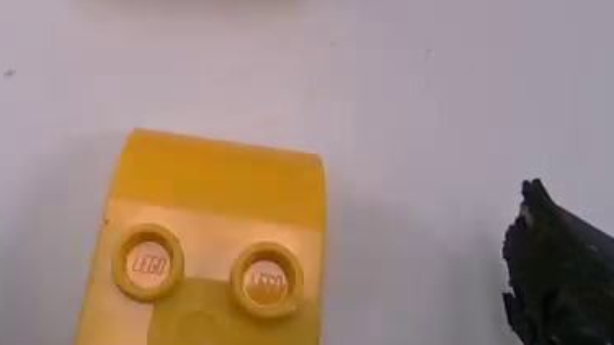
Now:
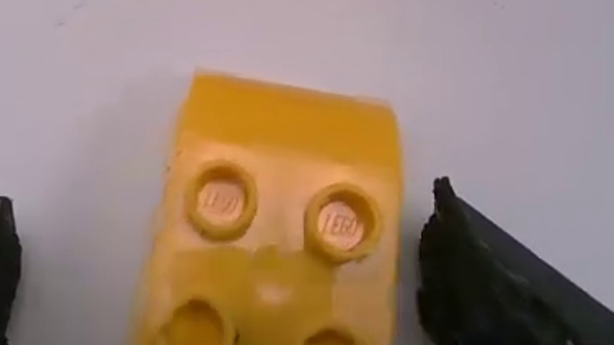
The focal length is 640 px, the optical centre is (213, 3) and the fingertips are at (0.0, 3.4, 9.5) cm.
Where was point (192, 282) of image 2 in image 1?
out of view
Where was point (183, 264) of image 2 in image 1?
[110, 329]
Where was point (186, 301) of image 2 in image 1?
out of view
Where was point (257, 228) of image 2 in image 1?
[183, 289]
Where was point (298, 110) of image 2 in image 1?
[223, 171]
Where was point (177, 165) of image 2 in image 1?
[107, 230]
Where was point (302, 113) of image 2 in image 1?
[228, 174]
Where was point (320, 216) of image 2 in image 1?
[246, 275]
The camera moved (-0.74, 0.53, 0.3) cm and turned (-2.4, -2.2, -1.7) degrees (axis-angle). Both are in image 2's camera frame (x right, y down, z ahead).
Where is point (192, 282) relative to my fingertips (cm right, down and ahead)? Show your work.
In image 1: out of view, so can't triangulate
Depth: about 7.9 cm
Right of the camera = (x - centre x) * depth / focal length = (192 - 213) * 7.9 / 640 = -0.3 cm
Down from the camera = (y - centre y) * depth / focal length = (282 - 3) * 7.9 / 640 = 3.4 cm
Offset = (right, down, depth) - fingertips = (-0.3, 3.4, 7.9) - (0.0, 3.4, 9.5) = (-0.3, 0.0, -1.6) cm
Between the fingers? yes
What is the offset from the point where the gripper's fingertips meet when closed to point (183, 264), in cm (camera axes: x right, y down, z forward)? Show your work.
In image 1: (110, 329)
Lens distortion: small
Without the rotation = (110, 329) rotated by (2.4, 2.2, 1.7) degrees = (128, 291)
Parallax in x = 128 - 183 = -55 px
Pixels from centre = 128 - 213 = -85 px
Depth = (focal length * move right - pixels from centre * move ahead) / parallax = (640 * (-0.74) - (-85) * 0.3) / (-55) = (-473.6 - (-25.5)) / (-55) = -448.1 / (-55) = 8.1 cm
Right of the camera = (x - centre x) * depth / focal length = (183 - 213) * 8.1 / 640 = -0.4 cm
Down from the camera = (y - centre y) * depth / focal length = (264 - 3) * 8.1 / 640 = 3.3 cm
Offset = (right, down, depth) - fingertips = (-0.4, 3.3, 8.1) - (0.0, 3.4, 9.5) = (-0.4, -0.1, -1.4) cm
Between the fingers? yes
